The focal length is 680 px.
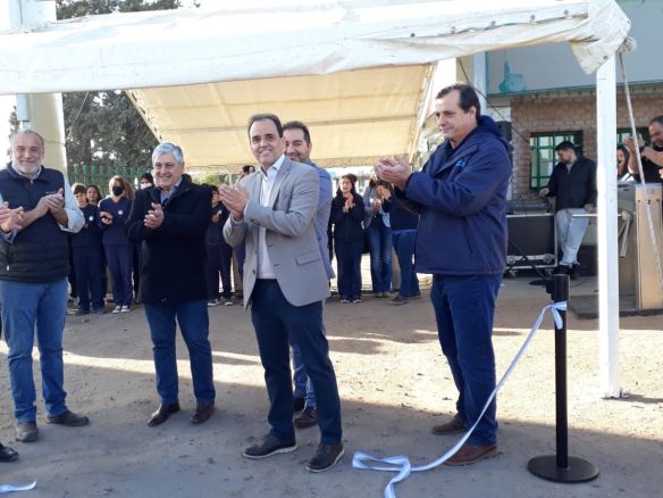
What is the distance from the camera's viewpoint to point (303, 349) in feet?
12.6

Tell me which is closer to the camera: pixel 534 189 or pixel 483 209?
pixel 483 209

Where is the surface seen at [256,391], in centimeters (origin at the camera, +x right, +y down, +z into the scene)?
(-60, 114, 538)

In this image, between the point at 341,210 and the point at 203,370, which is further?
the point at 341,210

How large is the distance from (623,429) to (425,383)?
156 cm

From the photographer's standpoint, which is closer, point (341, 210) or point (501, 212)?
point (501, 212)

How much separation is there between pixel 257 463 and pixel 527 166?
9.25 metres

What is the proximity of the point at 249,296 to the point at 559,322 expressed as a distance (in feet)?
5.68

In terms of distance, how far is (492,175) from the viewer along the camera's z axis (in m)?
3.67

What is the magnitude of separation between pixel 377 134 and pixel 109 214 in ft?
25.8

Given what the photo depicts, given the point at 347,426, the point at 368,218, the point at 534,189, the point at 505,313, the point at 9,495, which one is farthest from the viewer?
the point at 534,189

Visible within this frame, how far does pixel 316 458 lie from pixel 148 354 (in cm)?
349

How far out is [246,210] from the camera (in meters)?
3.70

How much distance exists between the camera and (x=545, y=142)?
39.8 feet

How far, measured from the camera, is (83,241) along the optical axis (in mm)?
9477

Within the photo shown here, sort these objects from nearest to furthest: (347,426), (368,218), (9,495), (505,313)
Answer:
(9,495) < (347,426) < (505,313) < (368,218)

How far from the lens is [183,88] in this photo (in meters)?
11.6

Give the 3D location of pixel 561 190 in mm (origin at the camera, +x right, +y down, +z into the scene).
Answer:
(3484, -887, 10402)

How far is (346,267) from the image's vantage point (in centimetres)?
962

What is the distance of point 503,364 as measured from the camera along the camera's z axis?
5.93 m

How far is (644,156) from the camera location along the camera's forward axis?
701 cm

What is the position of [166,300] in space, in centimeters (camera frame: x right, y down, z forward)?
(-112, 35, 456)

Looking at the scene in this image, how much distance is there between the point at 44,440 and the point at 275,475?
5.70ft
